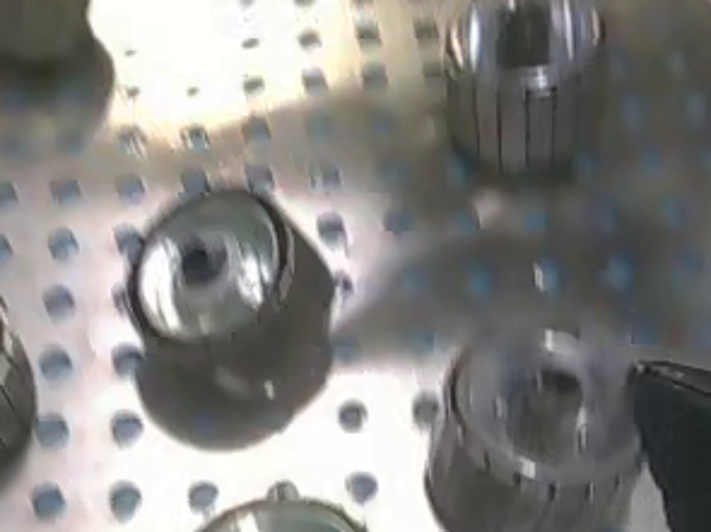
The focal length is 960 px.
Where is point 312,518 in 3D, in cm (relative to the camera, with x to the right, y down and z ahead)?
(-0.7, 4.2, 15.5)

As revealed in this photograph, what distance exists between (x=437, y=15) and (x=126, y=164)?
0.088 meters

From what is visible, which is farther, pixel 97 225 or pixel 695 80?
pixel 695 80

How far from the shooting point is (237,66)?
9.24 inches

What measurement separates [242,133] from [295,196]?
0.022m

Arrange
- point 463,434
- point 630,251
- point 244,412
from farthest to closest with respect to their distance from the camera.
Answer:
point 630,251
point 244,412
point 463,434

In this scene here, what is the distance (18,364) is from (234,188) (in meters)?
0.052

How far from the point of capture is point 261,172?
21.7cm

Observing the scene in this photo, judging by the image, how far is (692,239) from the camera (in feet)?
0.702

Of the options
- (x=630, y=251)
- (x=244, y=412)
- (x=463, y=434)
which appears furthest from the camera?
(x=630, y=251)

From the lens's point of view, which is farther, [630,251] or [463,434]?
[630,251]

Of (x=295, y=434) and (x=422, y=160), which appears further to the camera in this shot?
(x=422, y=160)

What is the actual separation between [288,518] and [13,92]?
5.18 inches

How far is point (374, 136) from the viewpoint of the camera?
22.5 centimetres

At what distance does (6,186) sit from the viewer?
209mm

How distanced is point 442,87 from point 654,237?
0.060 metres

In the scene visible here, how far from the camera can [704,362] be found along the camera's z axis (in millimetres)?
198

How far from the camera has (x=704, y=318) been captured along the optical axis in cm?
20.4

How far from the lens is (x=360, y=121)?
0.745 ft

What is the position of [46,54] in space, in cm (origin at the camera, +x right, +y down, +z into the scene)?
(-7.6, -5.3, 22.9)

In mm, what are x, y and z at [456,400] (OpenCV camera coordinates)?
(17, 23, 165)

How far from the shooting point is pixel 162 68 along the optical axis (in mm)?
233

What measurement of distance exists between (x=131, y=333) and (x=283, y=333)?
36 mm
